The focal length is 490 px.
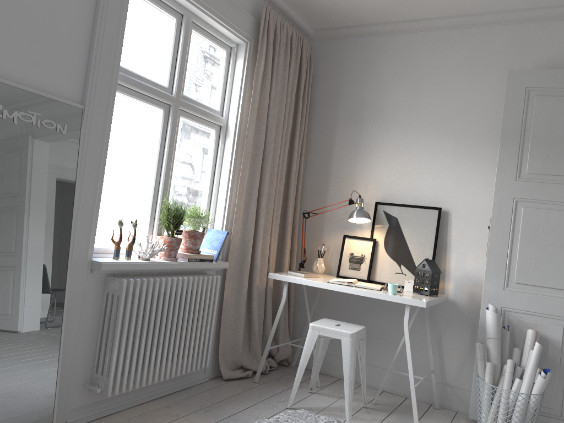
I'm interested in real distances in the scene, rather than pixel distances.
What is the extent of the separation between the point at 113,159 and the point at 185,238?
2.23 ft

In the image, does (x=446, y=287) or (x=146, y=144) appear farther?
(x=446, y=287)

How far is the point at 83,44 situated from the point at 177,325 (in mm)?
1600

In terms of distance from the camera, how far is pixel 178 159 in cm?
310

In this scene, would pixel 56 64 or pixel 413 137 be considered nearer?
pixel 56 64

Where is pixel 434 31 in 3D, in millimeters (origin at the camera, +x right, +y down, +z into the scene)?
(1154, -1353, 3700)

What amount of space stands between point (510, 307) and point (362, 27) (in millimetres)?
2368

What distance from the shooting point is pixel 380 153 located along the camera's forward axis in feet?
12.5

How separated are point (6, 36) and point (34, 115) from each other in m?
0.32

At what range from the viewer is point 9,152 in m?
1.99

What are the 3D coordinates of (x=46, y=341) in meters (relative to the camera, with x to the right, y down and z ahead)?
(-1.04, 0.58, 2.15)

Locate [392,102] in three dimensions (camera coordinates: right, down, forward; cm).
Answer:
(86, -83, 381)

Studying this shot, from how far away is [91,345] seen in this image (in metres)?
2.49

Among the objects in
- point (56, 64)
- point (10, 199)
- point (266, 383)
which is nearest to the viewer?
point (10, 199)

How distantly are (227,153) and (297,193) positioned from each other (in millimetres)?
830

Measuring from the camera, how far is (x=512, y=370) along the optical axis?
9.69ft

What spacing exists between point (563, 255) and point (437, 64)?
5.31 feet

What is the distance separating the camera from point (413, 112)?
146 inches

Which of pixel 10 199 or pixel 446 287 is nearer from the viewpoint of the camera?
pixel 10 199

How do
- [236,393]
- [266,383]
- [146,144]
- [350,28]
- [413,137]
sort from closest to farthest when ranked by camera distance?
[146,144], [236,393], [266,383], [413,137], [350,28]

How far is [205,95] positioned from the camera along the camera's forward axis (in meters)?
3.28

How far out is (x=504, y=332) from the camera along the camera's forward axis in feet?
10.2

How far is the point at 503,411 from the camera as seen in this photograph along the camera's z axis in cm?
285
